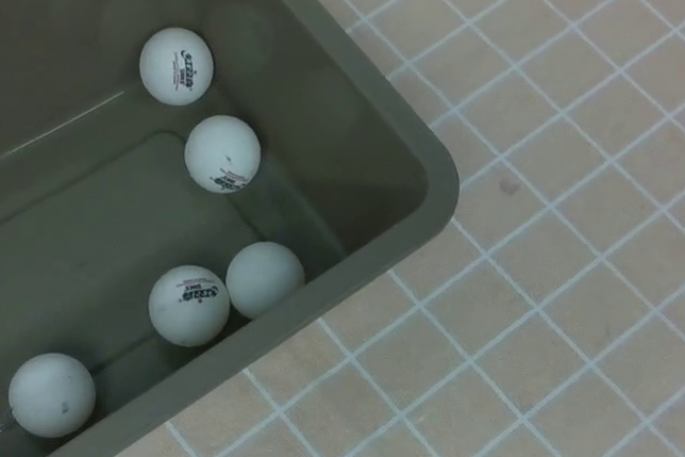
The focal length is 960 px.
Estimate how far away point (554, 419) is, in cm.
48.4
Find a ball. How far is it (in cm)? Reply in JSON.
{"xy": [188, 299], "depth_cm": 45.7}
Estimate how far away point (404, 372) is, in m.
0.49
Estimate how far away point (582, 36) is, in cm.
57.0
